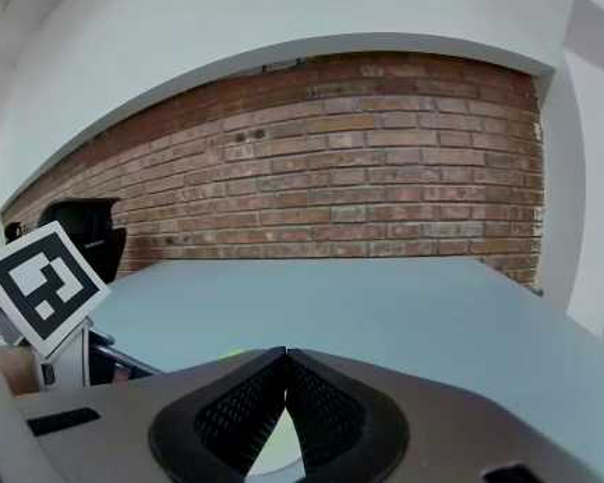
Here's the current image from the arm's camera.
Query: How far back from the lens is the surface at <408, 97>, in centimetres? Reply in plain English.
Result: Seen from the camera, the surface at <408, 97> lies at a depth of 55.0 cm.
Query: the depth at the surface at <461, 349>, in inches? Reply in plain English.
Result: The surface at <461, 349> sits 9.3 in from the camera.
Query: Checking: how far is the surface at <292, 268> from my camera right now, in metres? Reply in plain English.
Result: The z-distance from the camera to the surface at <292, 268> is 0.621 m.
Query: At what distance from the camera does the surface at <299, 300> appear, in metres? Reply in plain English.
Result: The surface at <299, 300> has a depth from the camera of 0.424 m.
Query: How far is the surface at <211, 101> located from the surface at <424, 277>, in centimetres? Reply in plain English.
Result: A straight line from the surface at <211, 101> to the surface at <424, 277> would be 88.3 cm long.
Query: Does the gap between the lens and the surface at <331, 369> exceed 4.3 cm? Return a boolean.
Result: True
